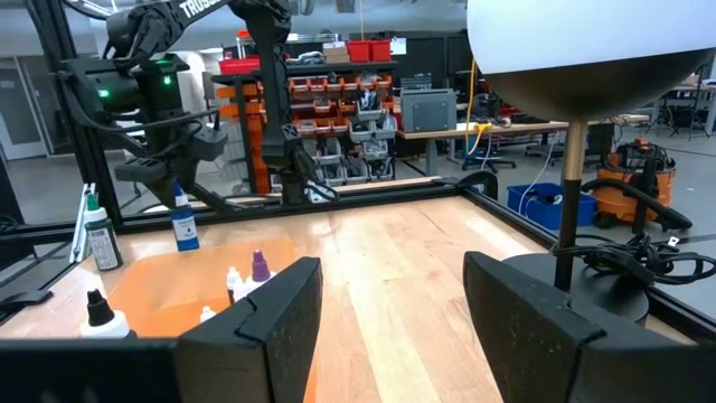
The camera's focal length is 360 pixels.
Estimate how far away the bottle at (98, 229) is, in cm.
55.6
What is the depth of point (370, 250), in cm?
57.0
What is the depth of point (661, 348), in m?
0.046
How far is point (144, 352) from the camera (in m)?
0.034
